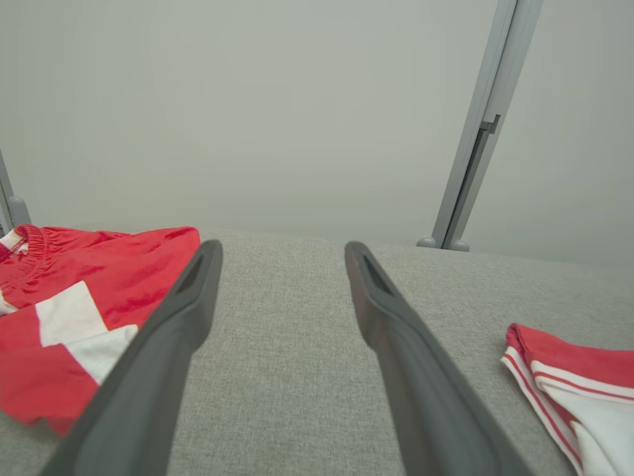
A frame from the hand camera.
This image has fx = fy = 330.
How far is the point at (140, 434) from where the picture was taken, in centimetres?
5.3 centimetres

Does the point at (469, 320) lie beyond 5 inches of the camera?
yes

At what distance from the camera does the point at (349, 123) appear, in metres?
0.615 metres

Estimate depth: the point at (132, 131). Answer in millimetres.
630 millimetres

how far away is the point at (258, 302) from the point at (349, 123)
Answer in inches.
17.5 inches

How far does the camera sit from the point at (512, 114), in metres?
0.601 metres

